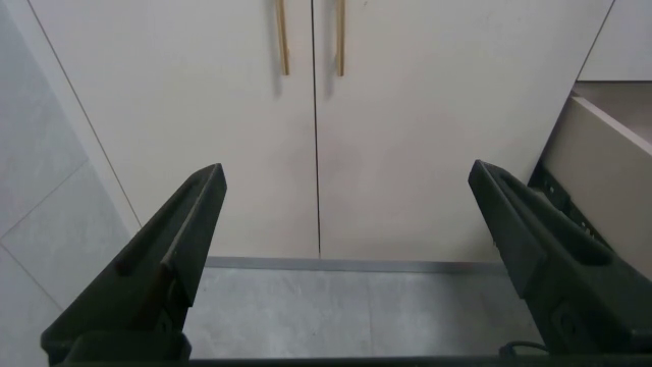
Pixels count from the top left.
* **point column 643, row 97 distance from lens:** 51.3 centimetres
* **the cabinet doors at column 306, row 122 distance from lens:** 55.4 centimetres
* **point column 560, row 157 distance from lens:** 54.4 centimetres
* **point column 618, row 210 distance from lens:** 43.1 centimetres
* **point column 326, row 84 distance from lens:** 51.1 centimetres
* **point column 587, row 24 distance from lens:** 44.4 centimetres
